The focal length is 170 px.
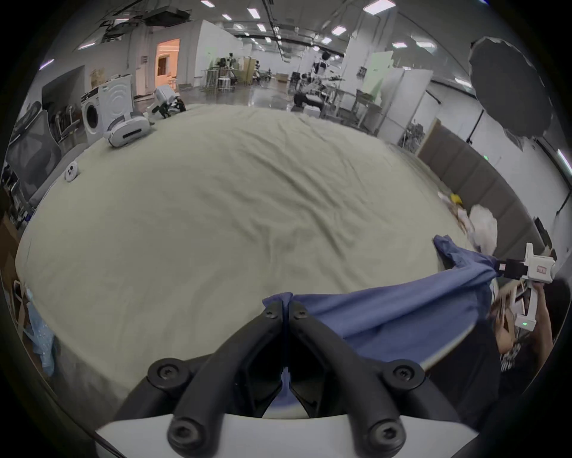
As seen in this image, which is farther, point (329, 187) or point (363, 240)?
point (329, 187)

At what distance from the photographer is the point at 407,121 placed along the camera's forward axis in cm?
187.7

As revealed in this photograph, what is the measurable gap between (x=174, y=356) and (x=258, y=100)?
4525mm

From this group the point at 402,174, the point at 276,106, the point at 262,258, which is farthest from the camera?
the point at 276,106

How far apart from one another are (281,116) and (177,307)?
869 millimetres

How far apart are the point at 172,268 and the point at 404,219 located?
50.2 cm

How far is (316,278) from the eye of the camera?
22.4 centimetres

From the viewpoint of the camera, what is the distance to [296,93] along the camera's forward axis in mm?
3056

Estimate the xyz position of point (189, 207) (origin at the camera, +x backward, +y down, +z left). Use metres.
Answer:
(-0.254, -0.037, 0.163)

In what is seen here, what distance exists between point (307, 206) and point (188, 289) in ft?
0.786

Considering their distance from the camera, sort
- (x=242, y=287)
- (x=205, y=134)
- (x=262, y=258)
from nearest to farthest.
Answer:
1. (x=242, y=287)
2. (x=262, y=258)
3. (x=205, y=134)

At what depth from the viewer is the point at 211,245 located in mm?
220

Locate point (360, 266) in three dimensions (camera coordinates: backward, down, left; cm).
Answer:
(-25.1, 6.0, -11.9)

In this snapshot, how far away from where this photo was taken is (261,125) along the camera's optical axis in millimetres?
569

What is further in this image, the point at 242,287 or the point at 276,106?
the point at 276,106

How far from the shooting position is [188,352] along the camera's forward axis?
0.131 metres

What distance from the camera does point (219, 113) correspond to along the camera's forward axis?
622 millimetres

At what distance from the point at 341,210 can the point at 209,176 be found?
0.912ft

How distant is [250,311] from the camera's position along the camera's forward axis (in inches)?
7.03

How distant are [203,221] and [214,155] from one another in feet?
0.707

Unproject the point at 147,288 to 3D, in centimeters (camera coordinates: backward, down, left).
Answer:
(-15.9, 7.6, 17.8)

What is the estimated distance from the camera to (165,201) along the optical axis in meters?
0.249
